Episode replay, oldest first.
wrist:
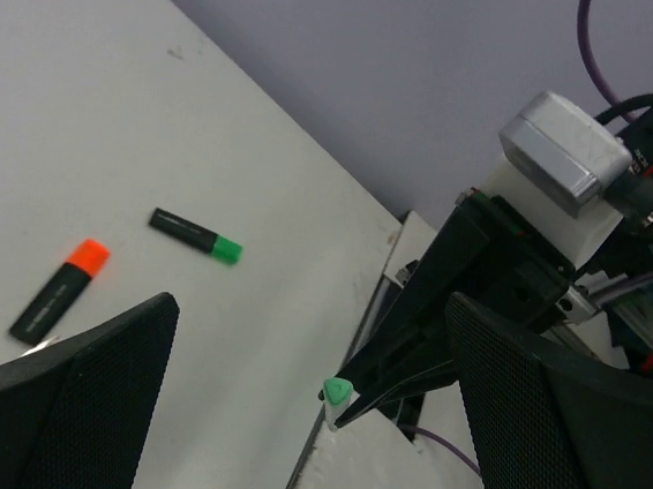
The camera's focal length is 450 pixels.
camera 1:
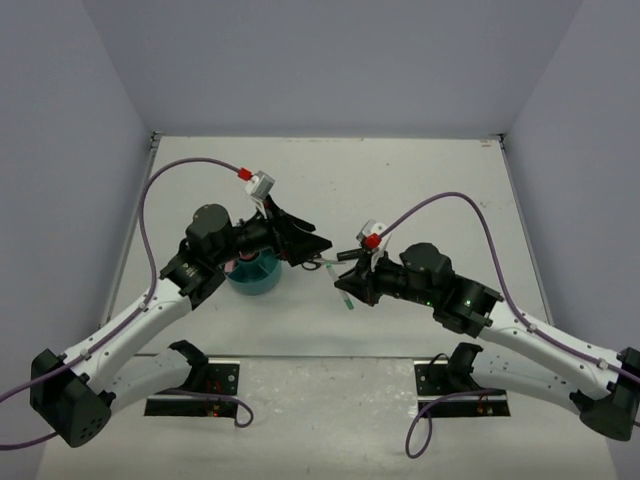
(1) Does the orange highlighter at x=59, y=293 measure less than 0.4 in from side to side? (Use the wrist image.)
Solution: no
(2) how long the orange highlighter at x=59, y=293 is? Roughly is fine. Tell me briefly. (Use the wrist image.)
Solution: 4 in.
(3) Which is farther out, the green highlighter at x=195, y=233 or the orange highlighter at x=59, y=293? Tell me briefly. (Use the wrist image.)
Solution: The green highlighter, it's more distant.
